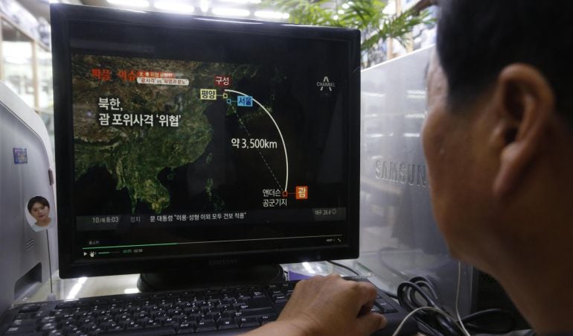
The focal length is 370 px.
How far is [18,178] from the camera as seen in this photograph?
0.65 meters

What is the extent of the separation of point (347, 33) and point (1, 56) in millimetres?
2317

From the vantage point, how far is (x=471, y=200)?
306 millimetres

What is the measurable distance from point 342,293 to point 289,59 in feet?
1.44

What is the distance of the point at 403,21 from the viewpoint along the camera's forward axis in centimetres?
147

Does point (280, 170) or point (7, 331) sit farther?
point (280, 170)

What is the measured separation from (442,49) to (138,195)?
0.54 m

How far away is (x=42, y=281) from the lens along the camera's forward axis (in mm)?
748

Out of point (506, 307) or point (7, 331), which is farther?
point (506, 307)

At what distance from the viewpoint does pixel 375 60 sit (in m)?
1.72

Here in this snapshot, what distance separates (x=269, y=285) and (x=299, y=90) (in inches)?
14.4

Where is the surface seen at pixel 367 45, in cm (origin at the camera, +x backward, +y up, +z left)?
(-151, 50, -33)

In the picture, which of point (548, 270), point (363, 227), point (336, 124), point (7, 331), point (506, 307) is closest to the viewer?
point (548, 270)

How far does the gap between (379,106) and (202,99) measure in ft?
1.37

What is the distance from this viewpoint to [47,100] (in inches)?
111

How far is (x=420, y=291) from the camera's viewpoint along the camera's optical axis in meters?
0.63

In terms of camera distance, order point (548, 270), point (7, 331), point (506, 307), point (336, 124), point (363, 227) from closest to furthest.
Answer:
point (548, 270) < point (7, 331) < point (506, 307) < point (336, 124) < point (363, 227)

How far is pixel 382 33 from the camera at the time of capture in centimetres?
149

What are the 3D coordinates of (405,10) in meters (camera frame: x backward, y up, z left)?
(-1.50, 0.63, -0.48)

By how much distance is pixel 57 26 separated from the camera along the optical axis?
0.61 m

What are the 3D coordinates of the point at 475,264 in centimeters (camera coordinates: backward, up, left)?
(-36, -9, -18)

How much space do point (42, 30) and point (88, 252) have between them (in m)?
2.84

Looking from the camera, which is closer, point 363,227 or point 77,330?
point 77,330
